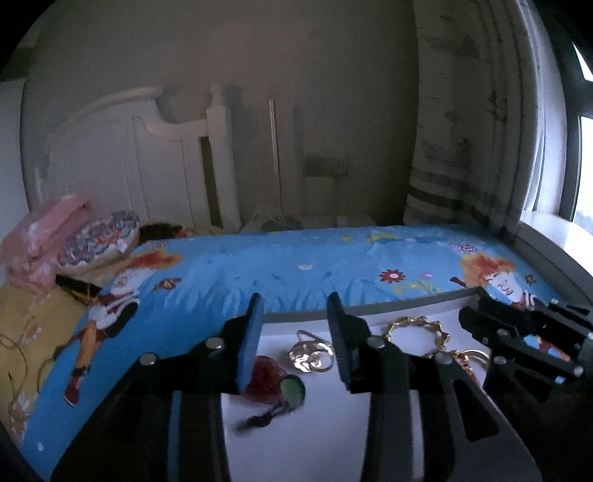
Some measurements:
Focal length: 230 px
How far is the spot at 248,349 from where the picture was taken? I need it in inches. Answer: 3 in from the camera.
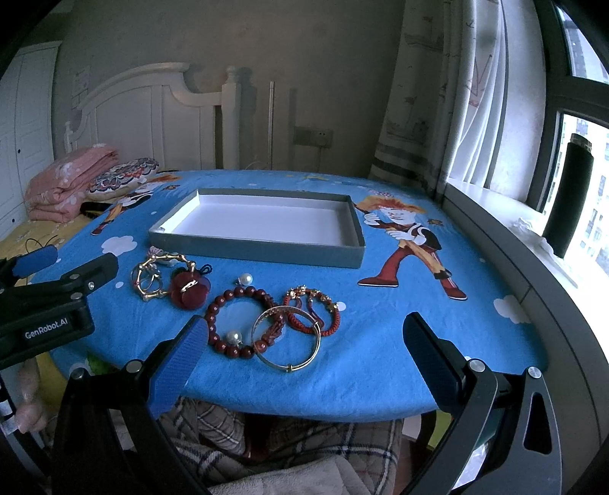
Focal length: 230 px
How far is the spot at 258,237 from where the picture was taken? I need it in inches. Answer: 13 in from the camera.
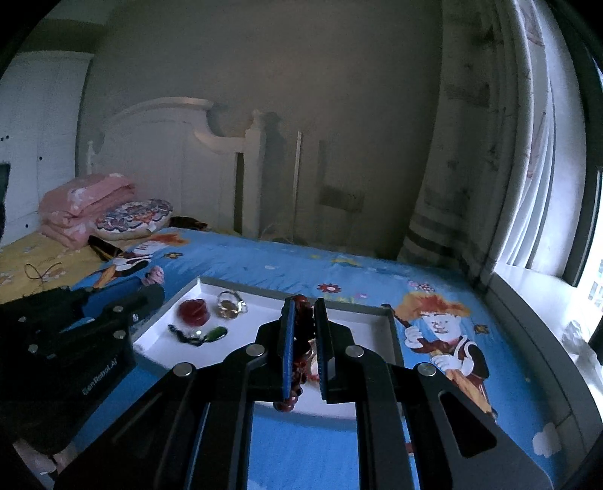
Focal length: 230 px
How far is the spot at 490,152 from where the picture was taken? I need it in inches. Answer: 17 in from the camera.
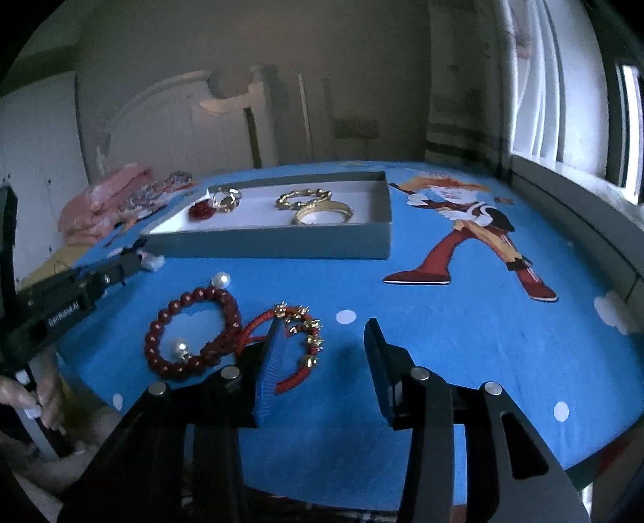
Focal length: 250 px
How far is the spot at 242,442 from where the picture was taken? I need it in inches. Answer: 4 in from the camera.
